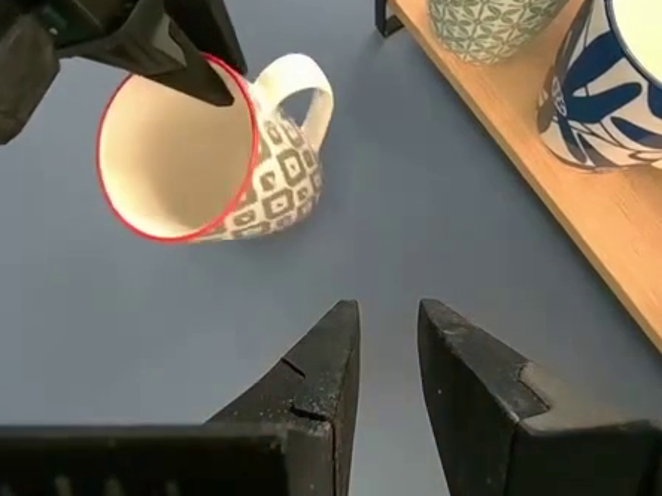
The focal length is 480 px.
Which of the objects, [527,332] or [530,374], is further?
[527,332]

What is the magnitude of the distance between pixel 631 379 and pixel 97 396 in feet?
1.143

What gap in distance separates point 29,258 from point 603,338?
394 millimetres

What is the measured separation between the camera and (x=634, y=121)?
188 millimetres

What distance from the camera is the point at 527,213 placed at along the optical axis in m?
0.322

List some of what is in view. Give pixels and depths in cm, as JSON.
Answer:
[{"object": "wooden tray", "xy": [623, 261], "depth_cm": 26.7}]

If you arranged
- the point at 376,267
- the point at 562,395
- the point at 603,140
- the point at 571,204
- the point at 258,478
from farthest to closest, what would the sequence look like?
the point at 376,267 > the point at 571,204 > the point at 603,140 > the point at 562,395 > the point at 258,478

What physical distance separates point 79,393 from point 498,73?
34.0 centimetres

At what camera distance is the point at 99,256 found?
342 mm

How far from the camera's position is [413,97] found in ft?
1.123

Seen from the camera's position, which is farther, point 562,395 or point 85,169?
point 85,169

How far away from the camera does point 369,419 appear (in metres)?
0.309

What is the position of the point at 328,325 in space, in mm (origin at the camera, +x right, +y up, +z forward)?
(0, -14, 90)

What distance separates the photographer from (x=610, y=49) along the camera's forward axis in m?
0.177

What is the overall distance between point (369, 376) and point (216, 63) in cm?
20.6

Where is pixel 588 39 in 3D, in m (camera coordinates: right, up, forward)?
(0.103, 0.083, 0.187)

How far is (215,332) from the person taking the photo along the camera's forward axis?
1.071ft

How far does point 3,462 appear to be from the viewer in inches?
1.37
